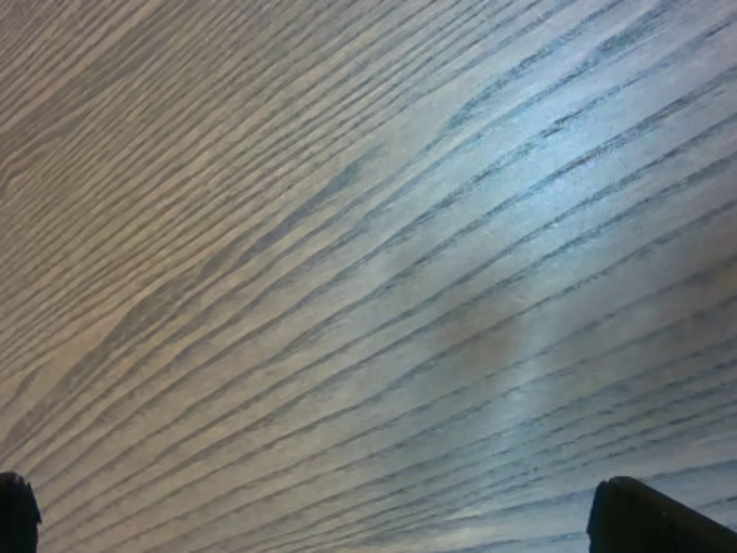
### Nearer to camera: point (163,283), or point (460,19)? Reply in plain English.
Closer: point (460,19)

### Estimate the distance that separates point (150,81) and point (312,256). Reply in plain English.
Around 97 mm, point to point.

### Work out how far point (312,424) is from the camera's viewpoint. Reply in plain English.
The depth is 216 mm.

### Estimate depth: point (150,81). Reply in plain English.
About 225 mm.

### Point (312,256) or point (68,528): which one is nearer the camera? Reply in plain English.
point (312,256)

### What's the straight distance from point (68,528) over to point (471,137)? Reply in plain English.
approx 262 mm

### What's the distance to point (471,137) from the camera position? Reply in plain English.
I'd estimate 183 mm.

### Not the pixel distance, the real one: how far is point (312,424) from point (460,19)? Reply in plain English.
I get 144 mm.

